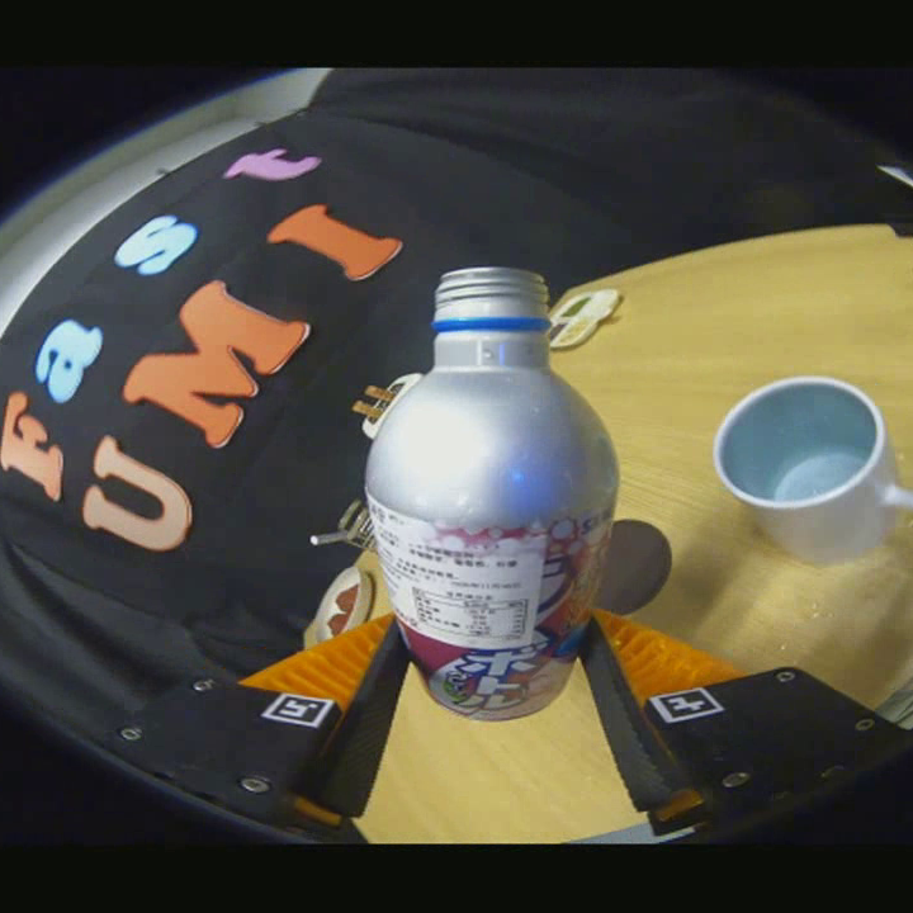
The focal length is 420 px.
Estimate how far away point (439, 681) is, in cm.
11.7
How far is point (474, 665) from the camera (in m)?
0.105
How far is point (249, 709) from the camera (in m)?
0.067
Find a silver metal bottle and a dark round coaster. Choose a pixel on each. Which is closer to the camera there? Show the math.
Silver metal bottle: at (495, 479), depth: about 8.1 cm
Dark round coaster: at (641, 549), depth: about 24.7 cm
Comparison: 8.1 < 24.7
Answer: silver metal bottle
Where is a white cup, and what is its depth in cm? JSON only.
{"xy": [804, 460], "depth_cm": 16.2}
